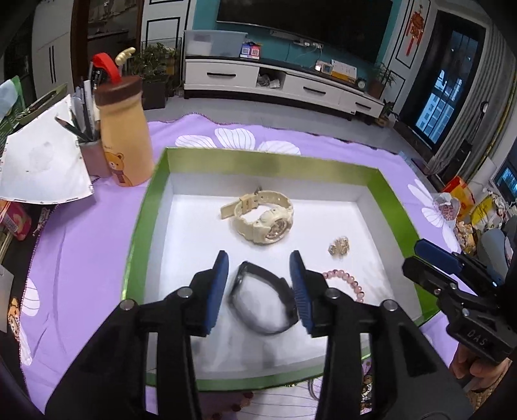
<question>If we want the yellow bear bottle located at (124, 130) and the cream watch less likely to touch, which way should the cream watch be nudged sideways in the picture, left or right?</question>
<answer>right</answer>
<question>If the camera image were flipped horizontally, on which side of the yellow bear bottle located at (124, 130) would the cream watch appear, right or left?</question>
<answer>left</answer>
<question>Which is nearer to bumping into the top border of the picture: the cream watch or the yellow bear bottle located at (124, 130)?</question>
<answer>the yellow bear bottle</answer>
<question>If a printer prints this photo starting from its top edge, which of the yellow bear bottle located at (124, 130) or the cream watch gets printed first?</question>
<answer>the yellow bear bottle</answer>
